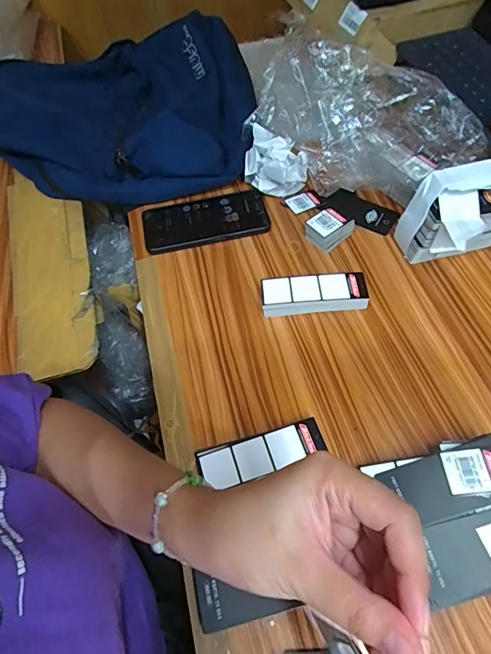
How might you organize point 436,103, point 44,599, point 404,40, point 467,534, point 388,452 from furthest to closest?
point 404,40 > point 436,103 > point 388,452 > point 467,534 > point 44,599

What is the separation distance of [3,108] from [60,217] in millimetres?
227

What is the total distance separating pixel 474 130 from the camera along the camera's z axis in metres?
0.448

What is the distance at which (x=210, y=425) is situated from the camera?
420 millimetres

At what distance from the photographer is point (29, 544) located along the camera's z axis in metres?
0.218

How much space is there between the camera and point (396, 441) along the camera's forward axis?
0.402 meters

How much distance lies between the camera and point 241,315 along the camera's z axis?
1.609 feet

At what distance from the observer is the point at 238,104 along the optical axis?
0.647 metres

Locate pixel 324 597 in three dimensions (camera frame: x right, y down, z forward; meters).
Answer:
(0.032, 0.111, 0.170)

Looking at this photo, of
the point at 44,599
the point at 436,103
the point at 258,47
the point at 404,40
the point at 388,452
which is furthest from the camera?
the point at 258,47

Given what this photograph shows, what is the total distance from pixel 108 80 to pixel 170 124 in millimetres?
250

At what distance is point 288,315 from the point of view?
47.7 centimetres

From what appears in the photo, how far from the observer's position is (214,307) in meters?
0.497

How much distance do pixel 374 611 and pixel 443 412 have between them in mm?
299

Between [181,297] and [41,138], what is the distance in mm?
351

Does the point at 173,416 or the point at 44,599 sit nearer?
the point at 44,599

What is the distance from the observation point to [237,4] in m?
1.073

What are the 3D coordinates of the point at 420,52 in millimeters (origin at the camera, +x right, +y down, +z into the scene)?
(251, -394, 565)

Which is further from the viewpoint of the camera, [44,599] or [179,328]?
[179,328]

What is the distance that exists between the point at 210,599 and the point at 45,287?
40.2cm

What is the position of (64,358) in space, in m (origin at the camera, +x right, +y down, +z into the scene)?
(-0.208, 0.036, 0.461)

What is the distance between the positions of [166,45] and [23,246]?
1.329 ft
